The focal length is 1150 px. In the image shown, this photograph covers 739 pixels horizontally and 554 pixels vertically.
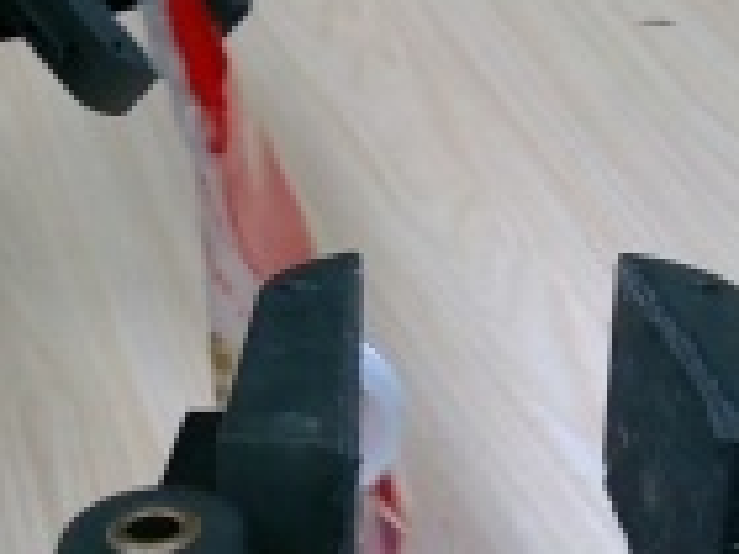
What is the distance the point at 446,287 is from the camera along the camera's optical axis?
415 mm

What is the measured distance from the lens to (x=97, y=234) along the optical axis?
1.431 ft

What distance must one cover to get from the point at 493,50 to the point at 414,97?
4.8 cm

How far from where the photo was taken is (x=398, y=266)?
42.3 cm

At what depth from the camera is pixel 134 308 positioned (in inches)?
16.21

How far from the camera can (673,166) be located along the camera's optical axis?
455 mm

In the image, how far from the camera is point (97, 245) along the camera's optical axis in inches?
17.06

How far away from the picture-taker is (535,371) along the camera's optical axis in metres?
0.389

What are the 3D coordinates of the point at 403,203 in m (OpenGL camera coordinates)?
(0.014, 0.029, -0.445)

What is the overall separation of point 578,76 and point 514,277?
4.80 inches

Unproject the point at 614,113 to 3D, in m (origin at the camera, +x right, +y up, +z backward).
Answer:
(0.103, 0.068, -0.479)

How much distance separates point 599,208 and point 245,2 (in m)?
0.189

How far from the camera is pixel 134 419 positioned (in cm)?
37.9

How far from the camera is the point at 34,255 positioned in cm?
43.0

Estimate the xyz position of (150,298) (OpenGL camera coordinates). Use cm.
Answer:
(-7.9, -0.8, -41.5)
